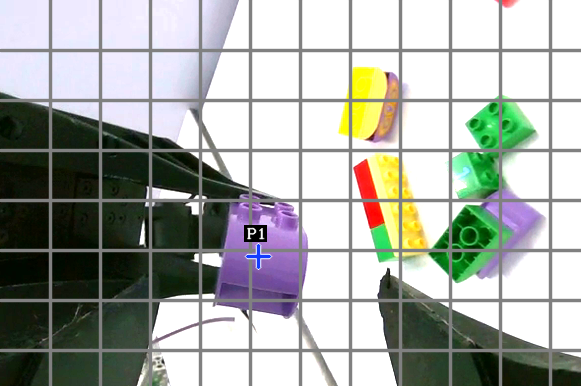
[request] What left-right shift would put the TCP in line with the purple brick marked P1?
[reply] left by 0.3 cm
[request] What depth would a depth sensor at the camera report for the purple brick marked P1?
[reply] approximately 14.6 cm
